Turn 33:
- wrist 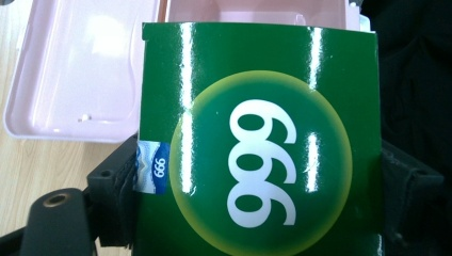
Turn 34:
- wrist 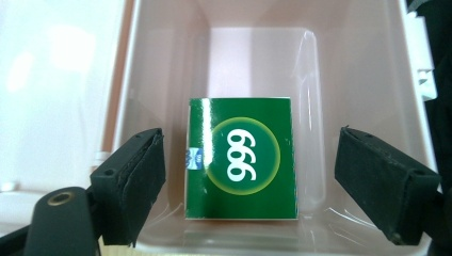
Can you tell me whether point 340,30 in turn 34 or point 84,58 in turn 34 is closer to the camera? point 84,58 in turn 34
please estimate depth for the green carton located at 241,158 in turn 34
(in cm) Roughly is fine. about 16 cm
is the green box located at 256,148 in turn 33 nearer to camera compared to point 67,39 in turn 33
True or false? true
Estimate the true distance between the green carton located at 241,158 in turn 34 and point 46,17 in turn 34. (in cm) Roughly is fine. about 19 cm
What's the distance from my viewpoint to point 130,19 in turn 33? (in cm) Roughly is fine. about 24 cm
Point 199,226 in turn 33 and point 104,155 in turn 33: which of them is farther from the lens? point 104,155 in turn 33
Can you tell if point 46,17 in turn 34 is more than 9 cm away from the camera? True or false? true
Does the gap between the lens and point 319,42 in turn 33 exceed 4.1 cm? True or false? true
